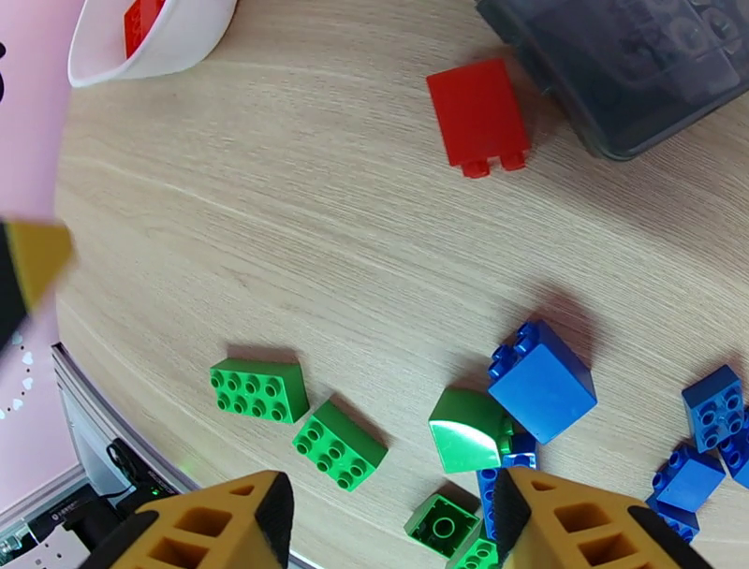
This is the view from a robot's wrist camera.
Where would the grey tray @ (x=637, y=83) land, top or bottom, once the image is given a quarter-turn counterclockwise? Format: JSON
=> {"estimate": "top"}
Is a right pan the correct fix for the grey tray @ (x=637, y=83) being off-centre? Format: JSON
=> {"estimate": "yes"}
